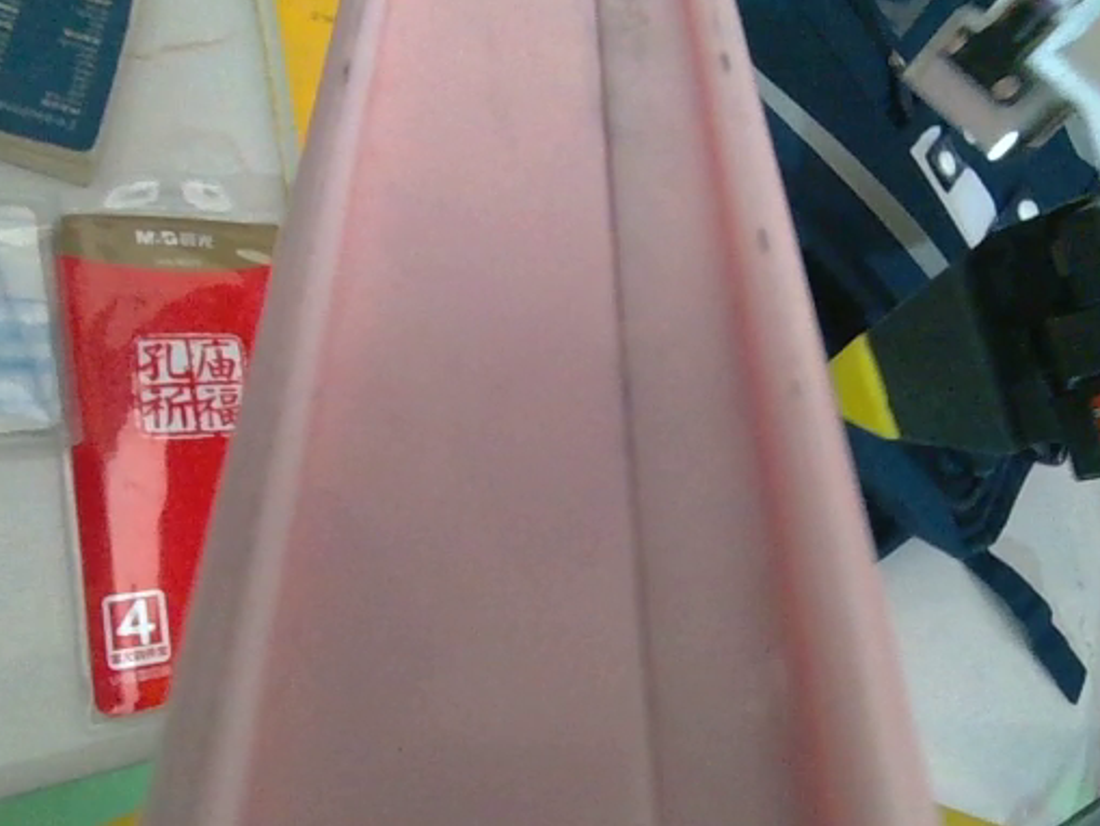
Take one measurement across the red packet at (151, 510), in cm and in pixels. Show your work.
True span ≈ 16.3 cm
Opposite edges: (141, 710), (167, 219)
Span in the image = √((167 - 141)² + (710 - 219)²) = 492 px
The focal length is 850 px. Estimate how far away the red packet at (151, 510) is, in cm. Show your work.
Distance = focal length · true span / span in the image = 850 · 16.3 / 492 = 28.2 cm
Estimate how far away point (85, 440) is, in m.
0.264
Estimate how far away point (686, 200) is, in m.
0.086
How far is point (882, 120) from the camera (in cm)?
35.9
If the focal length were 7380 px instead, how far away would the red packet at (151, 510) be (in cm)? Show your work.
Distance = focal length · true span / span in the image = 7380 · 16.3 / 492 = 244.5 cm
